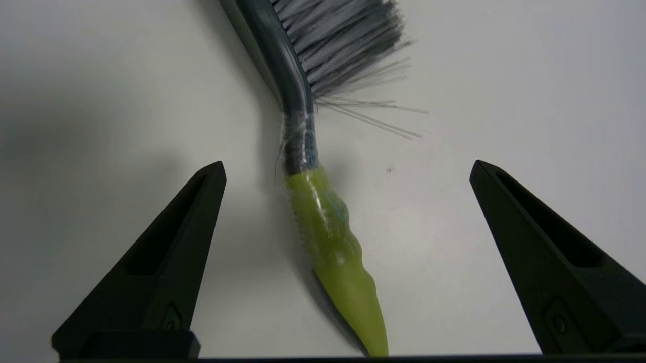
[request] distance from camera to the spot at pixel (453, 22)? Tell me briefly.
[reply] The depth is 8.2 inches.
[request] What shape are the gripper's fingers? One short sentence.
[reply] They are angular and taper towards their tips.
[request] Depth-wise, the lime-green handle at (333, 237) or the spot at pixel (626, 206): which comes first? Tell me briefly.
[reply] That's the lime-green handle at (333, 237).
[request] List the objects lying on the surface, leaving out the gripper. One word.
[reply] Brush
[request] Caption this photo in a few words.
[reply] Green-handled brush between open gripper fingers
